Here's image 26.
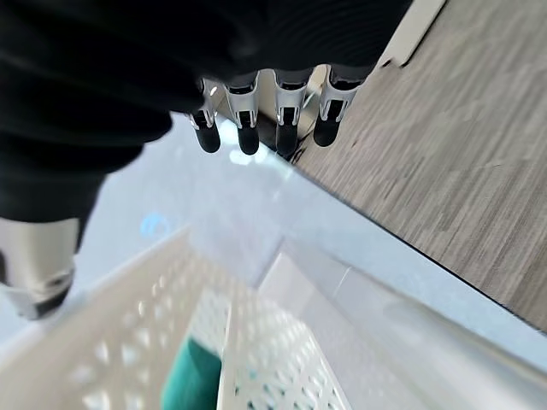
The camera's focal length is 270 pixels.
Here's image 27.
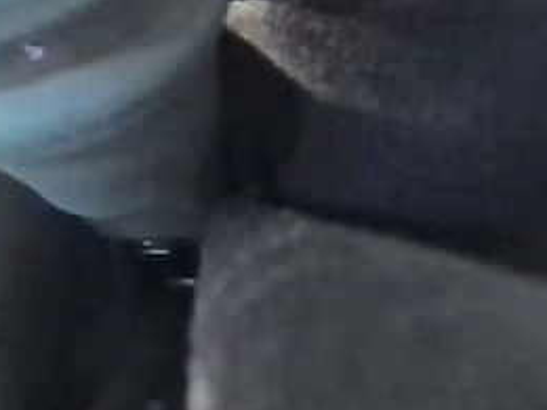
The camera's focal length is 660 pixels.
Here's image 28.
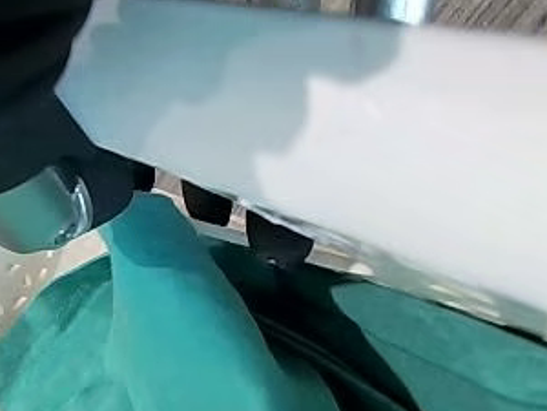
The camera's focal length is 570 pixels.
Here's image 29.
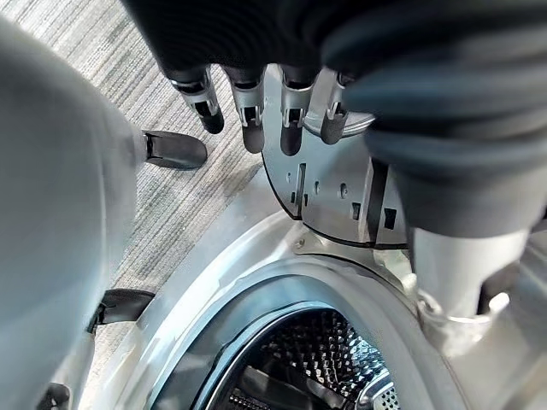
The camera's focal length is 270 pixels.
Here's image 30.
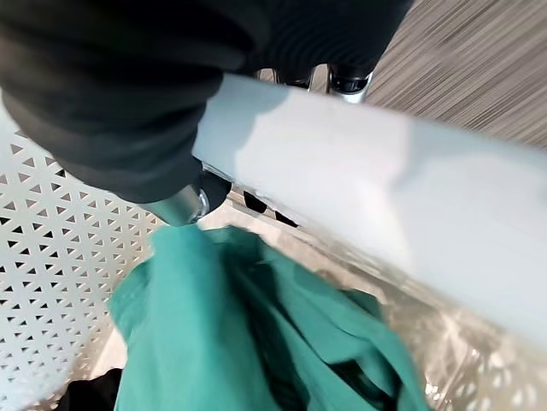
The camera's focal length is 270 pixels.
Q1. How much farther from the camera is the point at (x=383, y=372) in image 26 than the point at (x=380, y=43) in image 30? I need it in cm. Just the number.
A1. 12.9

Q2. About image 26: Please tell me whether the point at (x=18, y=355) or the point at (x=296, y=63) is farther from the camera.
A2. point at (x=18, y=355)

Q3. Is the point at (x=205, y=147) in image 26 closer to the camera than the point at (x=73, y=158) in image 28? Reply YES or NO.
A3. NO

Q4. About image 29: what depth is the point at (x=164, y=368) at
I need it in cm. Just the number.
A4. 33.4

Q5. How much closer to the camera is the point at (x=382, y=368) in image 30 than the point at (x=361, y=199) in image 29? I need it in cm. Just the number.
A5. 5.5

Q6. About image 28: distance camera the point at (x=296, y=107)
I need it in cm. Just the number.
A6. 7.1

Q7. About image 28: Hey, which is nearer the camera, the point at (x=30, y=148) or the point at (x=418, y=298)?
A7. point at (x=30, y=148)

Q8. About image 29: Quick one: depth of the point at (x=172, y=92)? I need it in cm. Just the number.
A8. 53.9

